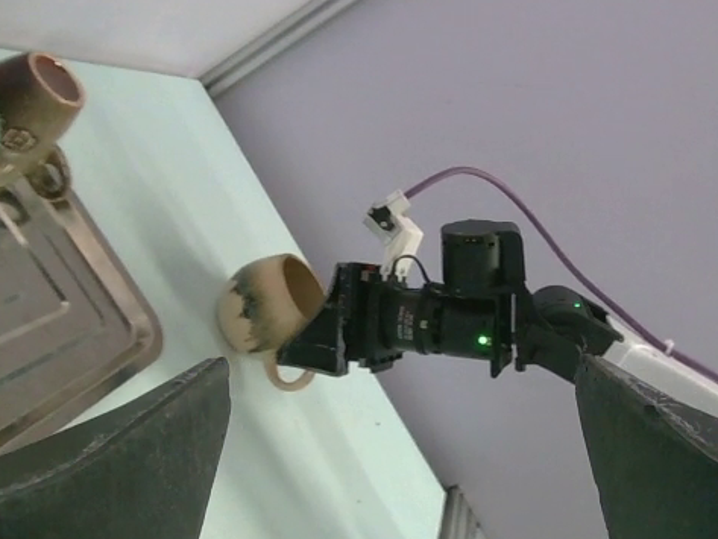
If the tan mug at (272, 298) were moved across to the opposite side of the gripper, which way would it go in the image, right or left?
Answer:
Right
Would a rule saying the gripper must be to the left of the tan mug, in the camera's view, be satisfied?
Answer:
No
